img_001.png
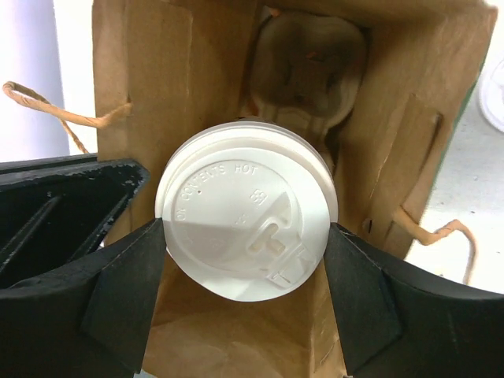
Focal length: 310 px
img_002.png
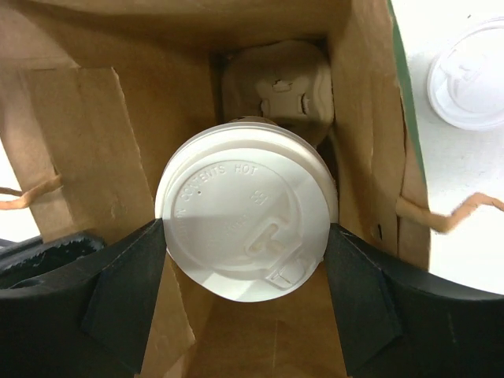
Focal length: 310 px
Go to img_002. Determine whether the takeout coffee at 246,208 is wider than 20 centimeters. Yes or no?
no
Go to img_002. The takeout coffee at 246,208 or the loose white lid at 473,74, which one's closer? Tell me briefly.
The closer one is the takeout coffee.
